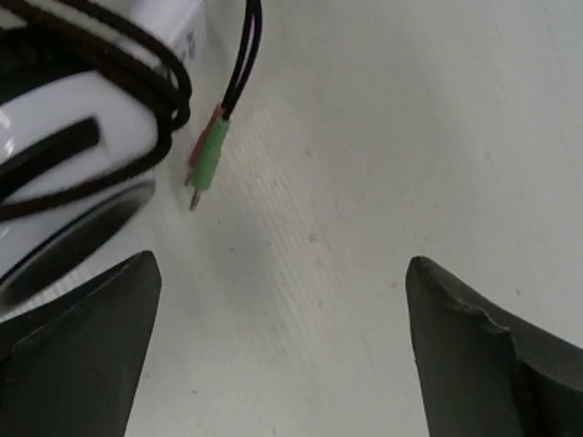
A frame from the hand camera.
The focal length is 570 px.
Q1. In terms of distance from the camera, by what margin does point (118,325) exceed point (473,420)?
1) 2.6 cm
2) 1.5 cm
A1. 1)

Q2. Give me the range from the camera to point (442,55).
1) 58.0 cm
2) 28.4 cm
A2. 2)

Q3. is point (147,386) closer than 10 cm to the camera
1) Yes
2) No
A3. 2)

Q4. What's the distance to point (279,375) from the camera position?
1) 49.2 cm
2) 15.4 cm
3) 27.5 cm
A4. 3)

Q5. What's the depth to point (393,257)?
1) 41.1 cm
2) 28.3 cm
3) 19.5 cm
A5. 2)

